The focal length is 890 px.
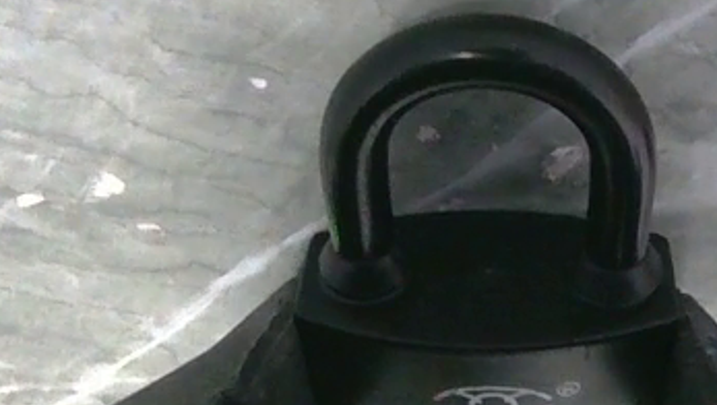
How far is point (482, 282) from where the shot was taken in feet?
0.409

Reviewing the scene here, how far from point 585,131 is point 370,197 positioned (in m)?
0.029

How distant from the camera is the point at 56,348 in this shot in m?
0.178

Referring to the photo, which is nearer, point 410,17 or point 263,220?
point 410,17

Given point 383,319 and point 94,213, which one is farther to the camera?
point 94,213

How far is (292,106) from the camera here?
0.124 meters

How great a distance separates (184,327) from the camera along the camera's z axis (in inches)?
6.63

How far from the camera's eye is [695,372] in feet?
0.360

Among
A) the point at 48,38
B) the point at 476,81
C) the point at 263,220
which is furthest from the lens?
the point at 263,220

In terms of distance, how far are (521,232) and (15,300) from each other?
0.090 meters

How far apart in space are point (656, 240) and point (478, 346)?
32 millimetres

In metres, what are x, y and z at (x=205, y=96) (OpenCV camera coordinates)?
(-0.019, -0.014, 0.125)

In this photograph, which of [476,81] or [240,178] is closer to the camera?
[476,81]

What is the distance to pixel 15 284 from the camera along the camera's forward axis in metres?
0.164

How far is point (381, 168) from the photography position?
113mm

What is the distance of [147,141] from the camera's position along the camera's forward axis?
0.133 meters

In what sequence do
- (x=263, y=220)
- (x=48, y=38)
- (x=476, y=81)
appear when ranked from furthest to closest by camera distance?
1. (x=263, y=220)
2. (x=48, y=38)
3. (x=476, y=81)

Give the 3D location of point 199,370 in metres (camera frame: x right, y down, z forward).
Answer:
(-0.018, 0.020, 0.109)

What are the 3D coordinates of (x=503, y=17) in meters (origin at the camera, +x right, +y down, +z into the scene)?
(0.016, -0.021, 0.100)

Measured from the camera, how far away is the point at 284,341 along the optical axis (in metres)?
0.120

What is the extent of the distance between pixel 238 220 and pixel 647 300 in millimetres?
64

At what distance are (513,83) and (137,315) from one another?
9.2 centimetres

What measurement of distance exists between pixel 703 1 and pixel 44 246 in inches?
4.29
